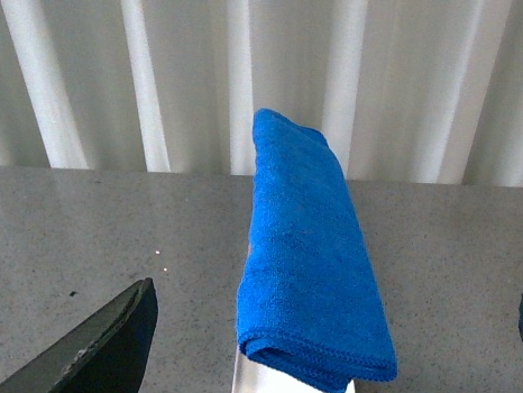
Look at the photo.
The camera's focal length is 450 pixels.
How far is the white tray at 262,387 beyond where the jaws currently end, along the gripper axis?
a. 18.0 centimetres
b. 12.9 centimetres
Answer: a
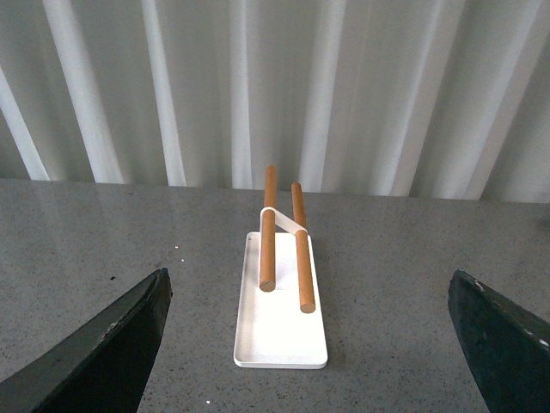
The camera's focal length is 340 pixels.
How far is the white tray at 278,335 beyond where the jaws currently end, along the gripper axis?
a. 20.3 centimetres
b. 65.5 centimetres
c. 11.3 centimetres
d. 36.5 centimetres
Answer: a
